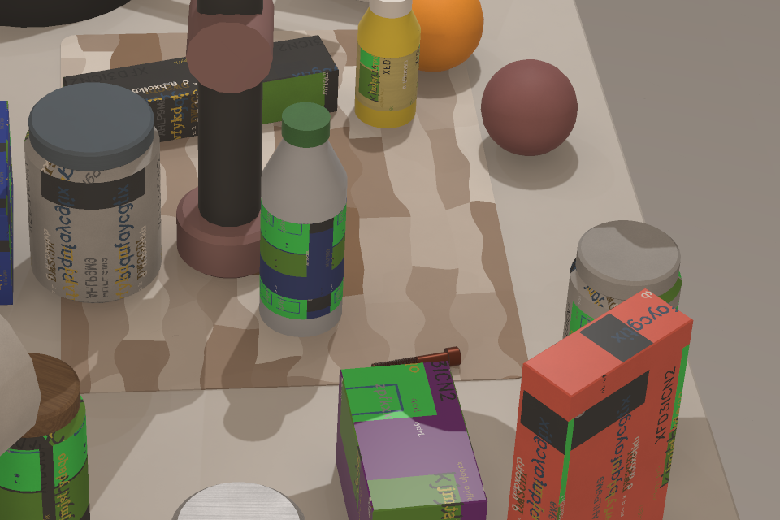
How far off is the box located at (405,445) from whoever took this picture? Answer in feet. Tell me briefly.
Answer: Estimated at 4.9ft.
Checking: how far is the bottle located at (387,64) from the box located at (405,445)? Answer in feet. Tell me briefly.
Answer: roughly 1.3ft
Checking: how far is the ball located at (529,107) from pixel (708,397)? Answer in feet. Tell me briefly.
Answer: 3.9ft or so.
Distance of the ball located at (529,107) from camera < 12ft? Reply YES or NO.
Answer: YES
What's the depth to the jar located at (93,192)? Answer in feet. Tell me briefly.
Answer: Approximately 5.3ft.
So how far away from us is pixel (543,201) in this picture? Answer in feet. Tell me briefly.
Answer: Depth: 5.9ft.
